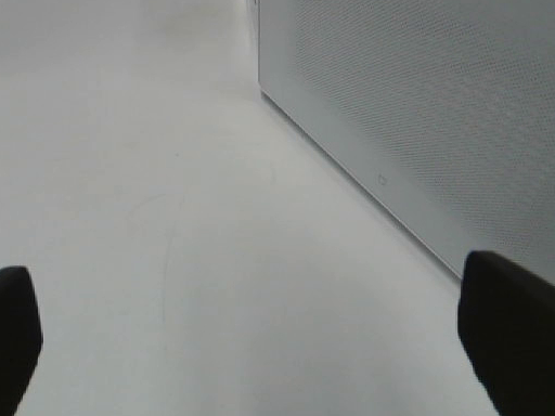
Does pixel (421, 106) fall at a range of less than 0.63 m from the camera? Reply YES or NO.

YES

Please report how much more distance separates the camera from pixel (420, 82) than from pixel (478, 321). (Unit: m)

0.232 m

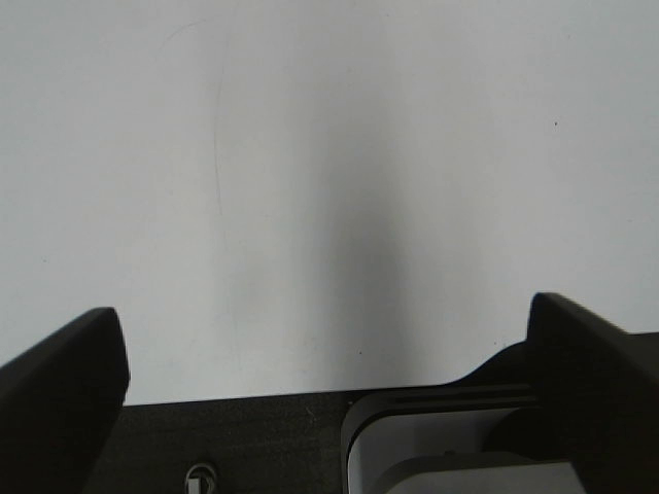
Does pixel (26, 284) fall at a range of less than 0.16 m from the camera? Reply YES or NO.

NO

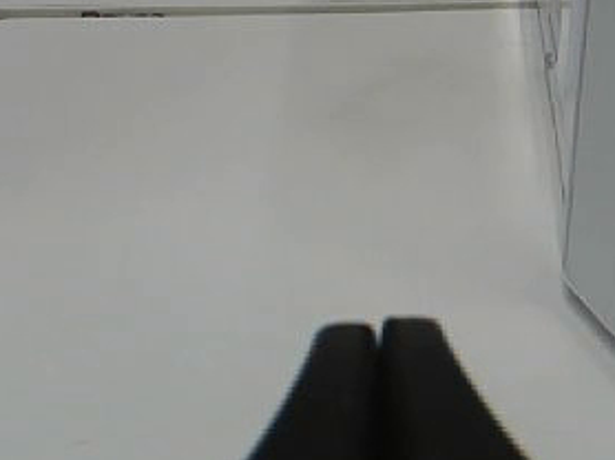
Does pixel (443, 91) fall at a range of less than 0.39 m from the camera? Reply YES or NO.

NO

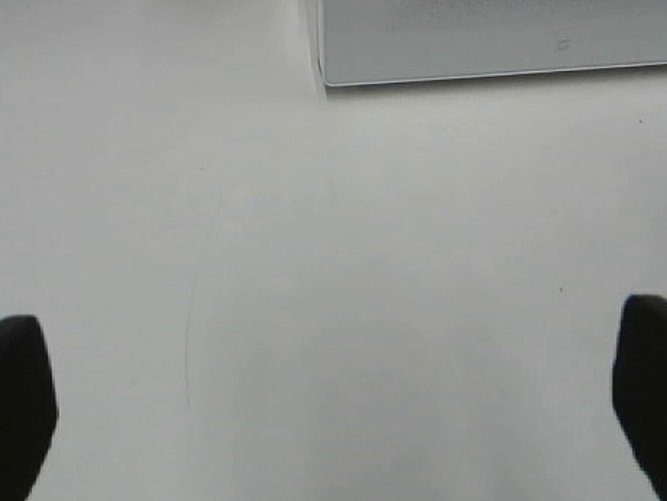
Does pixel (319, 187) fall at a range of less than 0.2 m from the camera? Reply YES or NO.

NO

